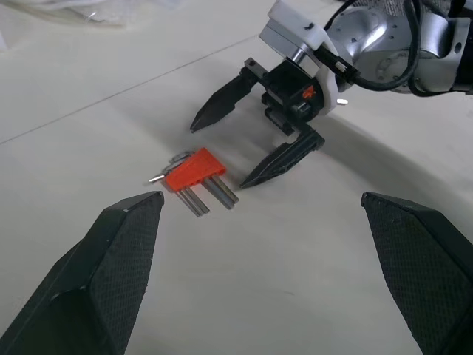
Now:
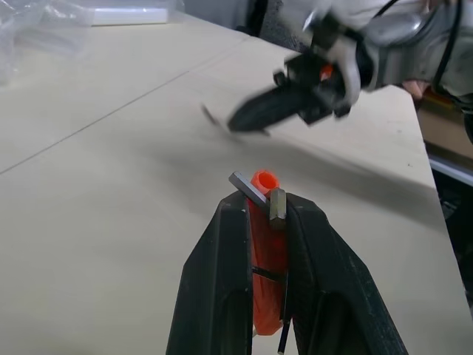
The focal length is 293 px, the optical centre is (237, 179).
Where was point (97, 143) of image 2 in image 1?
[187, 77]
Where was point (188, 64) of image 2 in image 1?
hidden
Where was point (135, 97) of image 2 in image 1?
[220, 45]
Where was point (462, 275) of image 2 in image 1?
out of view
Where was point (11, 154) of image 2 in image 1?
[126, 76]
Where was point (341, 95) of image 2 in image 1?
moved
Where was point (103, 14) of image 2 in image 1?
out of view
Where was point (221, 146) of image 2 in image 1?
hidden
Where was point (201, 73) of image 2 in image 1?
hidden
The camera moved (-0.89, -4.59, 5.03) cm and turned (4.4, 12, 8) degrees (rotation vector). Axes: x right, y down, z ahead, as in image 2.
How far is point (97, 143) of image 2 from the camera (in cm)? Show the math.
In image 1: (187, 77)
Lens distortion: small
Without the rotation = (187, 77) rotated by (-4.4, -12, -8) degrees = (110, 108)
Disparity in y = 108 - 143 = -35 px
Pixels from centre = 108 - 179 = -71 px
Depth = (focal length * move down - pixels from centre * move ahead) / disparity = (293 * (-4.59) - (-71) * 5.03) / (-35) = (-1344.87 - (-357.13)) / (-35) = -987.74 / (-35) = 28.2 cm
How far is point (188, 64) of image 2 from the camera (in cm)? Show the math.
In image 1: hidden, so can't triangulate
Depth by eye ~ 47.7 cm
